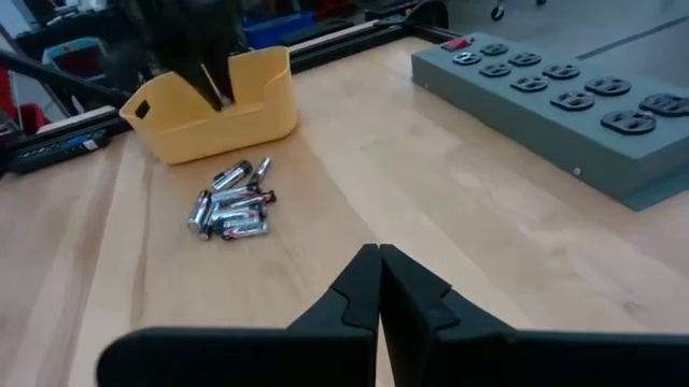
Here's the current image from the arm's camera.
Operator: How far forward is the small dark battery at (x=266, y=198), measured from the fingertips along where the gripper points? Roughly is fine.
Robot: 22 centimetres
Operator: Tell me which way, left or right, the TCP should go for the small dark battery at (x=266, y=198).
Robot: left
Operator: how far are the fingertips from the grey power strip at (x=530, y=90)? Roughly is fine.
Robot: 31 centimetres
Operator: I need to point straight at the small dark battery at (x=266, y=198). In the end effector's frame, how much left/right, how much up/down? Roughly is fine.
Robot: left: 9 centimetres and down: 7 centimetres
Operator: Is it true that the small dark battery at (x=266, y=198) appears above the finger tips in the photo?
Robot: yes
